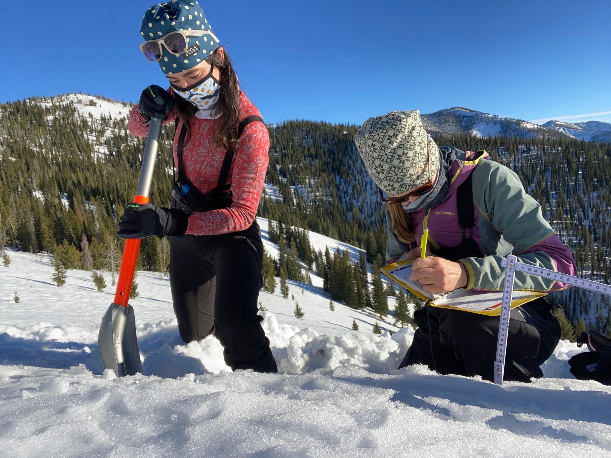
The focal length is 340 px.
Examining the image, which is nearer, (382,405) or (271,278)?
(382,405)

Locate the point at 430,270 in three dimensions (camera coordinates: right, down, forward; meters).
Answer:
(0.72, 0.24, 1.94)

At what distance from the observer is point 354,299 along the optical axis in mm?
48844

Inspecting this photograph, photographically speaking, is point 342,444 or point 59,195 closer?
point 342,444

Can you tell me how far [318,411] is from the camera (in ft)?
4.53

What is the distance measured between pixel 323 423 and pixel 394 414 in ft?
1.01

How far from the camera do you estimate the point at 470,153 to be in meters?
2.64

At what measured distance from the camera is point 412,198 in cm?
244

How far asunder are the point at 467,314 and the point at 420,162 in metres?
1.17

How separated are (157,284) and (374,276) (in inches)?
1633

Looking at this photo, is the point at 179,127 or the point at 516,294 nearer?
the point at 516,294

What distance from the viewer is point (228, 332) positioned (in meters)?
2.68

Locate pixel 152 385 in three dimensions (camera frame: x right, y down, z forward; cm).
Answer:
(-80, 81, 175)

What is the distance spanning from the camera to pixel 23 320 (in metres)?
4.61

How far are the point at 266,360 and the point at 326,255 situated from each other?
56.0 m

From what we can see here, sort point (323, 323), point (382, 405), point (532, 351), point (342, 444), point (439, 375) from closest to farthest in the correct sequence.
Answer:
point (342, 444) → point (382, 405) → point (439, 375) → point (532, 351) → point (323, 323)

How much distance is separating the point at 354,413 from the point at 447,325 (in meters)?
1.48

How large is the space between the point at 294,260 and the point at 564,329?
3855cm

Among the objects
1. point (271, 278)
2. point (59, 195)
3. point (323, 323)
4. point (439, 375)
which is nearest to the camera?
point (439, 375)

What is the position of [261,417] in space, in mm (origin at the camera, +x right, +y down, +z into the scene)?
(-174, 747, 1330)

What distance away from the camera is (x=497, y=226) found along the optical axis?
2354mm

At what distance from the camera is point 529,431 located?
127cm

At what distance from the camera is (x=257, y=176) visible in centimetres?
283
